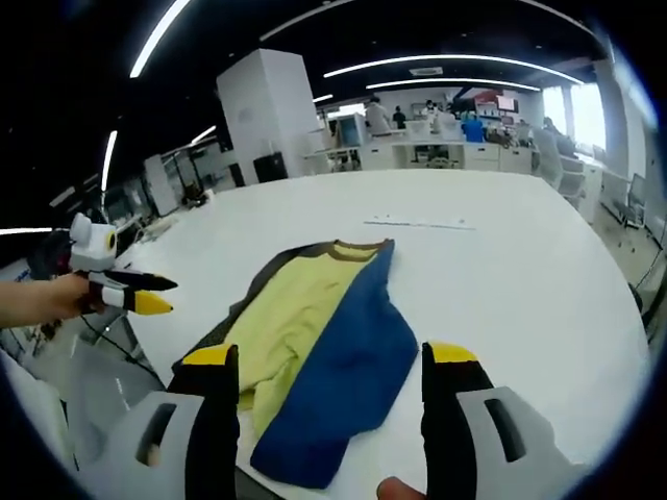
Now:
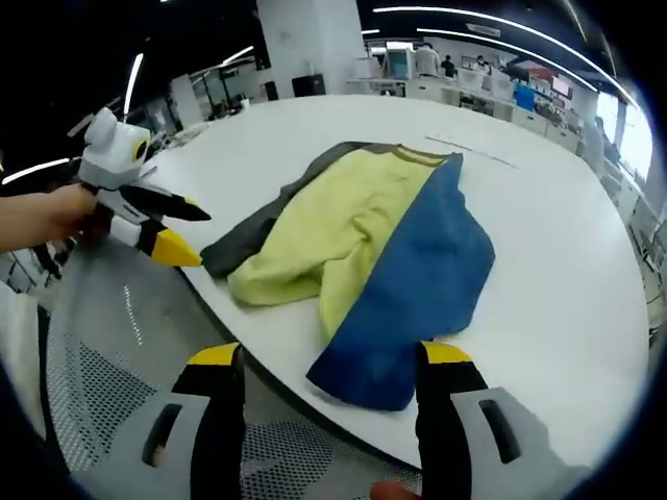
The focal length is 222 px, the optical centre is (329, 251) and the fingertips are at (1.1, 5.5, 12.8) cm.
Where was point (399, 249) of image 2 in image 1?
[317, 366]
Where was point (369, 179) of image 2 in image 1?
[302, 291]
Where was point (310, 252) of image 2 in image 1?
[246, 374]
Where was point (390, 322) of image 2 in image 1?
[309, 427]
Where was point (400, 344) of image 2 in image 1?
[318, 441]
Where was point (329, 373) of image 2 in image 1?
[267, 459]
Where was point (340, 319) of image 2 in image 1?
[267, 426]
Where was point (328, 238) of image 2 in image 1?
[262, 359]
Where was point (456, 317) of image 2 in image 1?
[372, 418]
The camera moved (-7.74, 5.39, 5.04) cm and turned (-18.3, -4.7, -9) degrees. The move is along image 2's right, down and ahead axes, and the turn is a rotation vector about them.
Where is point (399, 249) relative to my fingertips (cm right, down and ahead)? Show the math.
Same point in image 1: (317, 366)
Lens distortion: too large to triangulate
Estimated depth ≈ 19.8 cm
Right of the camera ≈ 6.5 cm
Down from the camera ≈ -0.2 cm
From the fingertips = (right, down, depth) − fingertips = (6.5, -0.2, 19.8) − (1.1, 5.5, 12.8) = (5.4, -5.7, 7.0) cm
If I closed now, would that point be between the fingertips? no
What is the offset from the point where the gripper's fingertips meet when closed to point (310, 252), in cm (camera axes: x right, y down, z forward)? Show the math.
Same point in image 1: (246, 374)
Lens distortion: too large to triangulate
Estimated depth ≈ 21.9 cm
Right of the camera = (x − centre x) × depth ÷ focal length = (310 − 329) × 21.9 ÷ 222 = -1.9 cm
Down from the camera = (y − centre y) × depth ÷ focal length = (252 − 251) × 21.9 ÷ 222 = 0.1 cm
From the fingertips = (right, down, depth) − fingertips = (-1.9, 0.1, 21.9) − (1.1, 5.5, 12.8) = (-3.0, -5.4, 9.1) cm
If I closed now, would that point be between the fingertips? no
